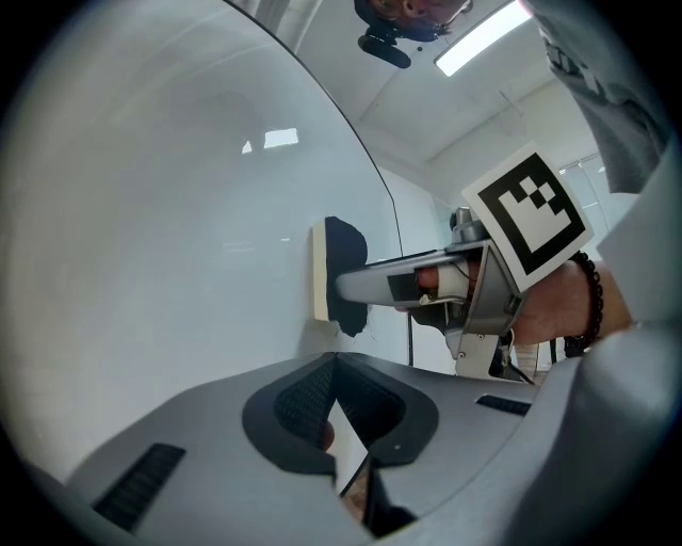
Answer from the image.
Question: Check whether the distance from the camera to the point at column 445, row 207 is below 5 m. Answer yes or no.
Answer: Yes.

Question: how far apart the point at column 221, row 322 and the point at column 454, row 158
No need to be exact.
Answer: Best guess: 3.4 m.

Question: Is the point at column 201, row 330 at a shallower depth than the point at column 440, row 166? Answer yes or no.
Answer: Yes.

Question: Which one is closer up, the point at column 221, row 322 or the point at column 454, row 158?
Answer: The point at column 221, row 322 is closer to the camera.

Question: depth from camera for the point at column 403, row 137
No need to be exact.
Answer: The point at column 403, row 137 sits about 1.9 m away.

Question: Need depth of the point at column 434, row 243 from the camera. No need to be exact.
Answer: Somewhere near 1.6 m.

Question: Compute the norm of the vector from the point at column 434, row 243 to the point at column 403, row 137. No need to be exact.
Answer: Just about 1.7 m.

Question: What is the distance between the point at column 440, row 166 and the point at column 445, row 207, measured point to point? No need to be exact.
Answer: 0.8 m or so.

